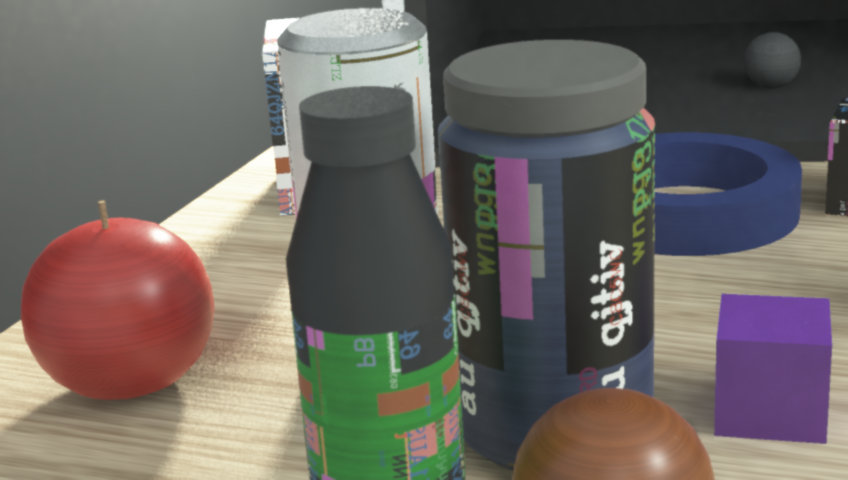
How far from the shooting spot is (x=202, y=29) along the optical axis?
3.727 feet

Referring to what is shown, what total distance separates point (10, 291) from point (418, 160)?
53.8 centimetres

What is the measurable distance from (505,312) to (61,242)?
17.6cm

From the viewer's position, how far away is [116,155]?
1.030 m

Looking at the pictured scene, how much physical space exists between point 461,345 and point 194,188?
0.747 metres

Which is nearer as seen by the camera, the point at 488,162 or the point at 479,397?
the point at 488,162

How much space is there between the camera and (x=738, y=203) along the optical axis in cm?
58.7

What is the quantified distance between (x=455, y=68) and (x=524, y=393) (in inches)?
4.09

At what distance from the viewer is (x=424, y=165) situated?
1.559ft

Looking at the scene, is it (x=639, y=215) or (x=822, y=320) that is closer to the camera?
(x=639, y=215)

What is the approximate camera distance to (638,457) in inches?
13.73

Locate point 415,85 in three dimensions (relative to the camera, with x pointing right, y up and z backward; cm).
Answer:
(-0.3, 5.4, -46.2)

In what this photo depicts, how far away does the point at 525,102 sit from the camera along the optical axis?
38.5 cm

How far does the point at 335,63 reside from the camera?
17.63 inches

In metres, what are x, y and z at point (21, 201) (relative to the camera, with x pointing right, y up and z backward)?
(-0.280, 0.027, -0.926)

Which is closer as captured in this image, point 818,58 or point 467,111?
point 467,111

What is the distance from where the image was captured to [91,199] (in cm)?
100.4
